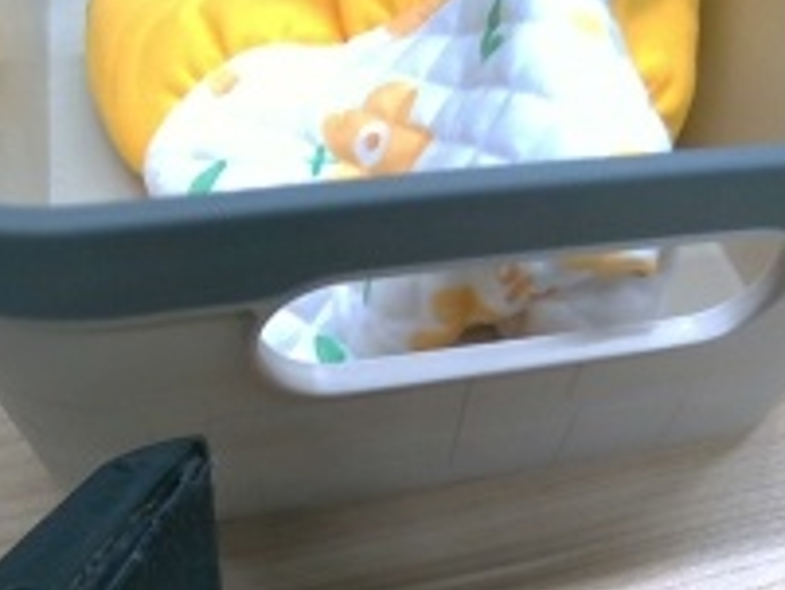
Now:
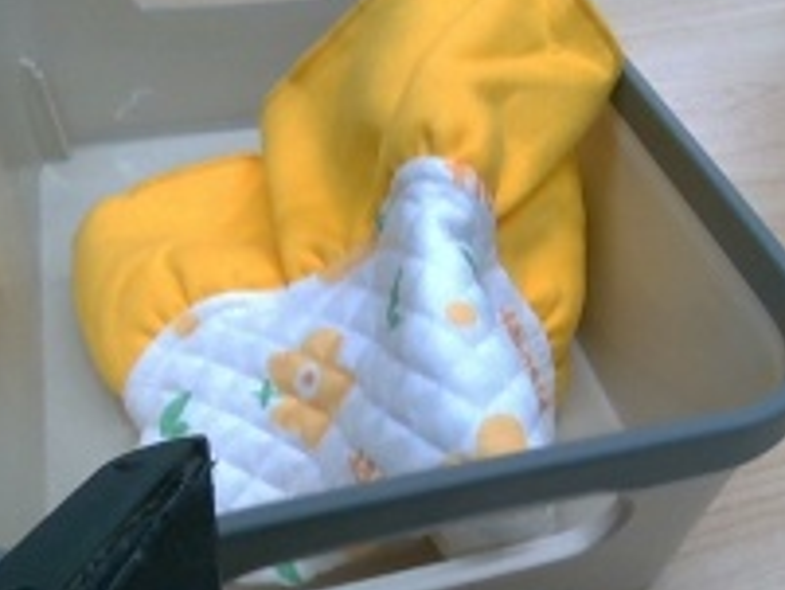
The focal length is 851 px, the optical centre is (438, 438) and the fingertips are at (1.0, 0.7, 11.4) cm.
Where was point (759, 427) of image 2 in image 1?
out of view
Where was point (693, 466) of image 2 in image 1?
out of view
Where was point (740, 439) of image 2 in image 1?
out of view
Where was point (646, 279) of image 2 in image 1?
[779, 57]
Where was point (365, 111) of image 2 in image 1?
out of view
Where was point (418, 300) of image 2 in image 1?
[531, 8]
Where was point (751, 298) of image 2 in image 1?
out of view
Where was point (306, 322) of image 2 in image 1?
[371, 77]
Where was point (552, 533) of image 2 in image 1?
[678, 315]
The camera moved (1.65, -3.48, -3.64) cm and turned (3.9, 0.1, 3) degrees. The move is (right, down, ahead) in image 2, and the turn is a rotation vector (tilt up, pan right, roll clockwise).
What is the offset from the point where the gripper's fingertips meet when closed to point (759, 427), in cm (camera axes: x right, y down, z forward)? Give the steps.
Match in image 1: out of view, so can't triangulate
Depth ≈ 16.4 cm
Right of the camera = (x − centre x) × depth / focal length = (759 − 438) × 16.4 / 851 = 6.2 cm
Down from the camera = (y − centre y) × depth / focal length = (427 − 438) × 16.4 / 851 = -0.2 cm
Offset = (right, down, depth) − fingertips = (6.2, -0.2, 16.4) − (1.0, 0.7, 11.4) = (5.2, -0.9, 5.0) cm
Between the fingers? no
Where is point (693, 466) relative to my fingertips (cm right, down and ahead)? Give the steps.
Match in image 1: out of view, so can't triangulate
Depth ≈ 16.5 cm
Right of the camera = (x − centre x) × depth / focal length = (693 − 438) × 16.5 / 851 = 4.9 cm
Down from the camera = (y − centre y) × depth / focal length = (466 − 438) × 16.5 / 851 = 0.5 cm
Offset = (right, down, depth) − fingertips = (4.9, 0.5, 16.5) − (1.0, 0.7, 11.4) = (3.9, -0.2, 5.1) cm
Between the fingers? no
